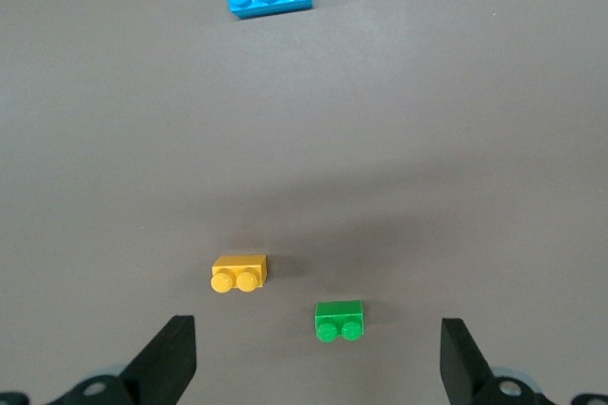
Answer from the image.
If the green brick near 339,317 and the yellow block near 243,272 swapped places, which one would move leftward in the picture, the green brick near 339,317 or the yellow block near 243,272? The green brick.
Starting your eye at the green brick near 339,317 in the image and moving it to the yellow block near 243,272, does your gaze move left or right? Left.
